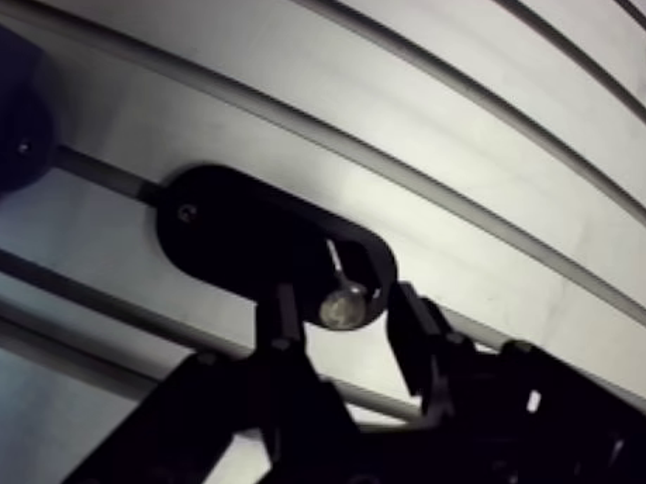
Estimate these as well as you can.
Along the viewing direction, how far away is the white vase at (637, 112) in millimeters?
White vase not found
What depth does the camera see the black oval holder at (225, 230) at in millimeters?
Around 206 millimeters
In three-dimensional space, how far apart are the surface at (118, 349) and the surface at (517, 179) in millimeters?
Around 197 millimeters
